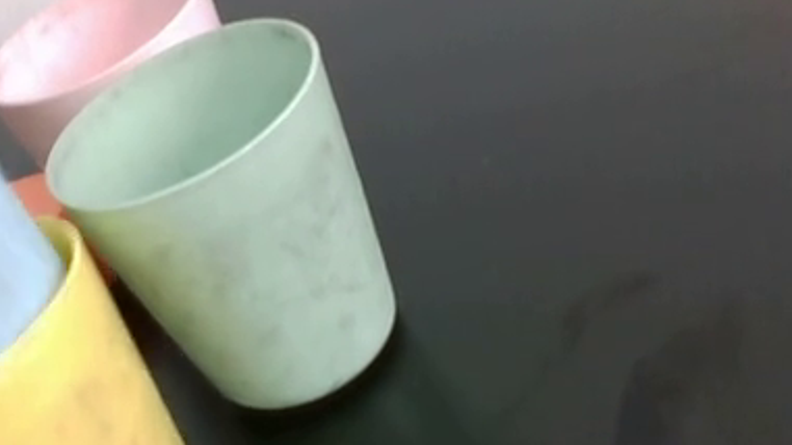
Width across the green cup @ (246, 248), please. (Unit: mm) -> about 66 mm
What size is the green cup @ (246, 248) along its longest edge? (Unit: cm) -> about 10.5 cm
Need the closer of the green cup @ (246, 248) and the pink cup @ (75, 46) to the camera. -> the green cup
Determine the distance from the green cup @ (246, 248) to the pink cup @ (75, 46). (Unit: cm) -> about 14.5 cm
